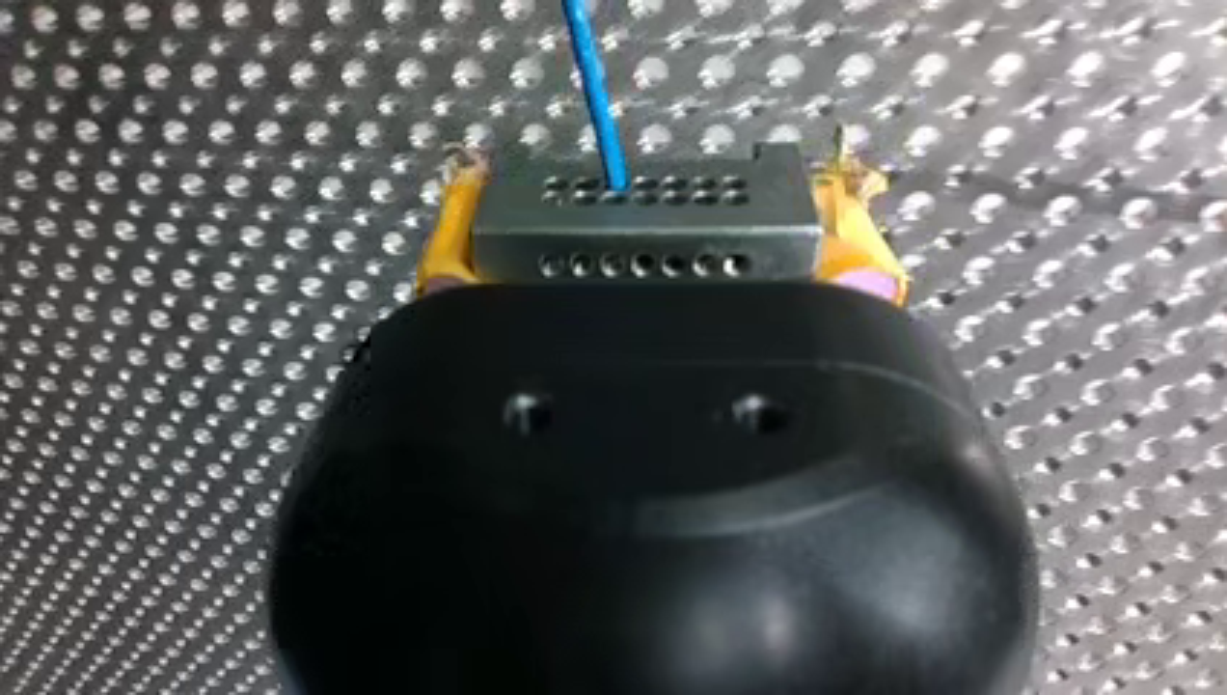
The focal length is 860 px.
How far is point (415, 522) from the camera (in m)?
0.072
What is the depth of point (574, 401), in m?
0.079
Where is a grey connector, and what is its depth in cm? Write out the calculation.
Location: (713, 218)
Edge pixels: (478, 212), (814, 212)
Size in the image = 814 - 478 = 336 px
Actual size ≈ 4.7 cm
Distance = focal length * actual size / size in the image = 860 * 4.7 / 336 = 12.0 cm
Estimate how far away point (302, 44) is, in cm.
29.1
